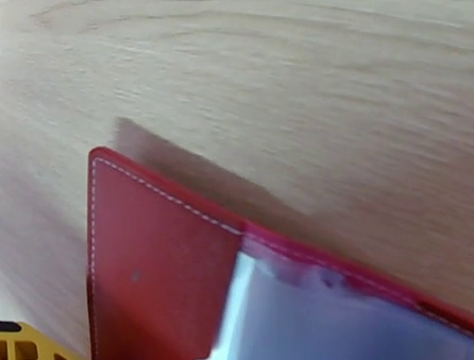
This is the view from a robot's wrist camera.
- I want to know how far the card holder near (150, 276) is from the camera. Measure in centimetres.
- About 12.7 cm.
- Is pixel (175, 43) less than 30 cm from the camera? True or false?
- True.
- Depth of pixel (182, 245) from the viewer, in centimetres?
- About 11.7 cm.
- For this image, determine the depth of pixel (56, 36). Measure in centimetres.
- About 16.1 cm.
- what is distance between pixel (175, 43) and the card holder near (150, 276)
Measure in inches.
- About 2.6 in.
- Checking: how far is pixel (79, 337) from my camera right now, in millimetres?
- About 180 mm.
